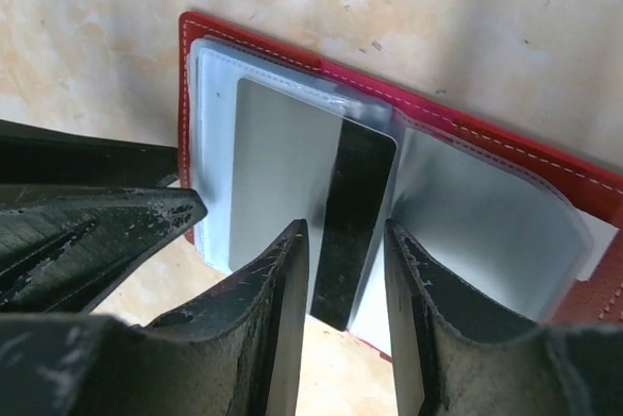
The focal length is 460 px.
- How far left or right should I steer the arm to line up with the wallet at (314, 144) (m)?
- 0.010 m to the left.
